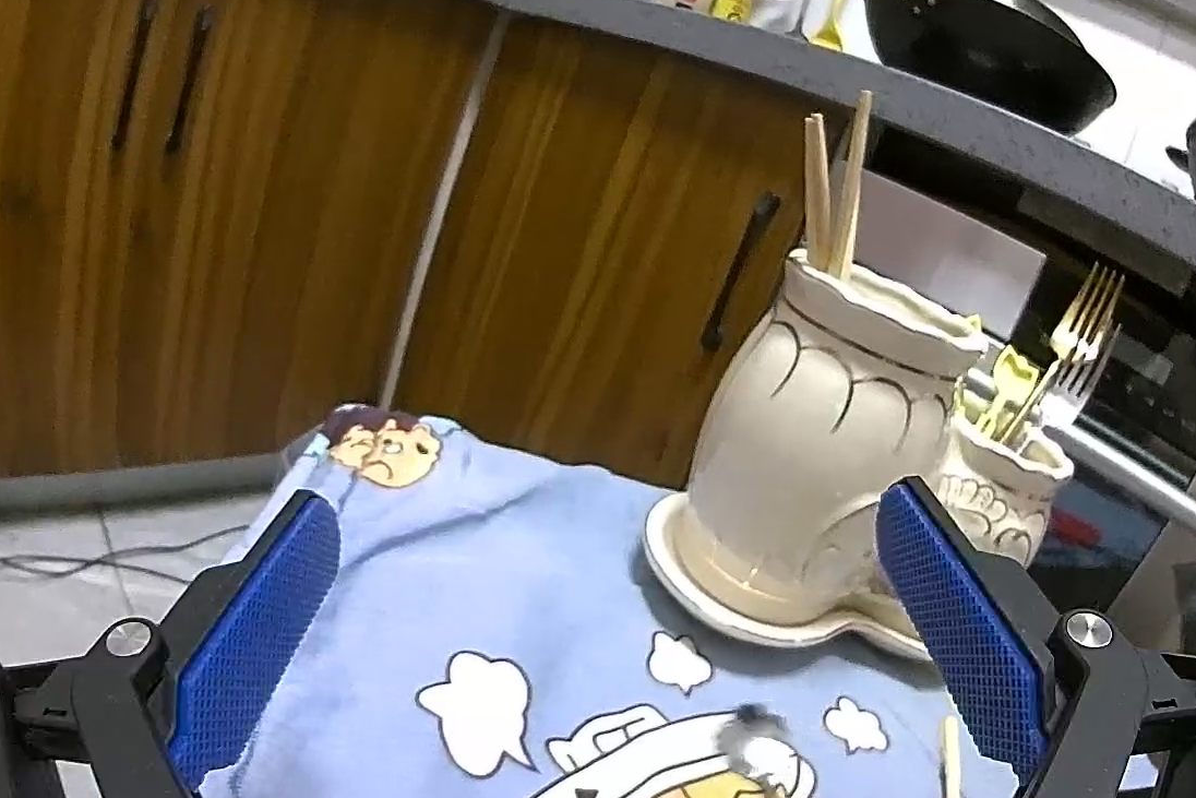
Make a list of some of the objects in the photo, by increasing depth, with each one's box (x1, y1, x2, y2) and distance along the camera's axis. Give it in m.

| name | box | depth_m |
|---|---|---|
| white ceramic utensil holder | [675, 250, 984, 626] | 0.212 |
| wooden chopstick | [804, 114, 833, 270] | 0.226 |
| wooden chopstick | [827, 90, 873, 279] | 0.226 |
| white ceramic utensil holder | [928, 394, 1075, 567] | 0.229 |
| gold fork | [996, 263, 1125, 444] | 0.293 |

